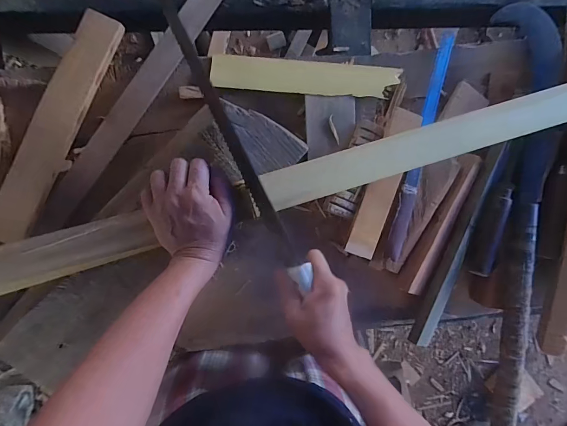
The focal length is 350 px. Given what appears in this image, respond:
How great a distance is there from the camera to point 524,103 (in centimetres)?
41.7

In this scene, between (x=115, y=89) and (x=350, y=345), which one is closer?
(x=350, y=345)

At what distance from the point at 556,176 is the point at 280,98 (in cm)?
41.4

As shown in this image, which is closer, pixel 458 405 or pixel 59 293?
pixel 59 293

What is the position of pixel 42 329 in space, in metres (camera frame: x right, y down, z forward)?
(-0.295, 0.143, 0.441)

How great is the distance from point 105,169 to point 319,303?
0.335 m

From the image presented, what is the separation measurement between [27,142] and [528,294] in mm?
691

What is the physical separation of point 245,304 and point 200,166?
0.794 ft

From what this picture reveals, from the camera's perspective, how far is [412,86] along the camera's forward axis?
49.1 centimetres

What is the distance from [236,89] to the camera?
1.609ft

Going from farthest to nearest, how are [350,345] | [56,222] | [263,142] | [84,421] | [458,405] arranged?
[458,405] > [56,222] > [263,142] > [350,345] > [84,421]

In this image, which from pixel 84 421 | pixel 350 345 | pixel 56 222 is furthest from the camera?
pixel 56 222

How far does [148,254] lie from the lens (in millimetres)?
420

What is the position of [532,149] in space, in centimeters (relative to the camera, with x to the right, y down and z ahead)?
(34.2, -8.7, 45.7)

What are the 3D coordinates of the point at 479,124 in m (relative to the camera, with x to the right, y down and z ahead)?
(0.244, -0.110, 0.417)

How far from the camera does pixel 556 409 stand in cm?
133.5

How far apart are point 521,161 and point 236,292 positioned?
0.449 metres

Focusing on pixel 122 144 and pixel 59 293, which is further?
pixel 122 144

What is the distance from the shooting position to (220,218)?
0.382 meters

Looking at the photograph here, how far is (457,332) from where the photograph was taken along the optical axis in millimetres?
1283

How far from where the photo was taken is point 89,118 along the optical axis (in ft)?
1.572

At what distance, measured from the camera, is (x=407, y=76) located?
489mm

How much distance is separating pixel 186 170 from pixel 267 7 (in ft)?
0.923
